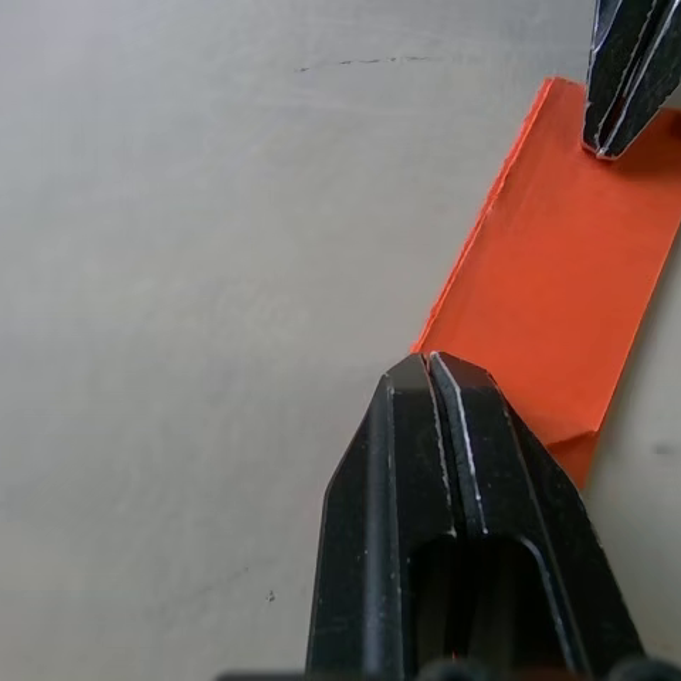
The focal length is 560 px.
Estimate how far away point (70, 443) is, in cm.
10.3
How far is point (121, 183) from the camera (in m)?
0.125
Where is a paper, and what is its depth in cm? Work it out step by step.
Location: (544, 301)
Edges: (469, 237), (646, 304)
Apparent size = sqrt((646 - 469)^2 + (304 - 237)^2) = 189 px
Real size: about 3.6 cm
Distance = focal length * real size / apparent size = 560 * 3.6 / 189 = 10.7 cm
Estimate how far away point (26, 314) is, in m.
0.114
